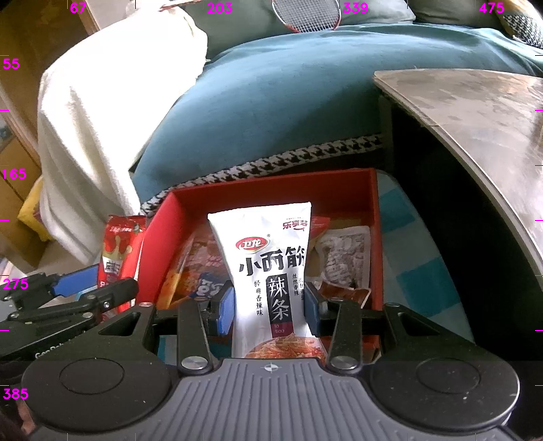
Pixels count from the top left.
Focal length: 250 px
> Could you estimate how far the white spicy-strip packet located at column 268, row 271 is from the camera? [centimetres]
13.6 cm
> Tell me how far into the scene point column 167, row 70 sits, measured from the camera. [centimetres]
40.1 cm
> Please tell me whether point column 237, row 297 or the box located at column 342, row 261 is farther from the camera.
the box located at column 342, row 261
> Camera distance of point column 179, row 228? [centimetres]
36.2 cm
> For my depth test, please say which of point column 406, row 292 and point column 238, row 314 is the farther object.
point column 406, row 292
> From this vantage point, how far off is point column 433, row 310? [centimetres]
20.0 cm
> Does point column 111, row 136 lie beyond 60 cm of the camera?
no
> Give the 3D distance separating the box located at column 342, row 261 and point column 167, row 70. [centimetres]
46.9 cm
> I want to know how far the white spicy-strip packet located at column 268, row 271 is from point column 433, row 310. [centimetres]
18.0 cm
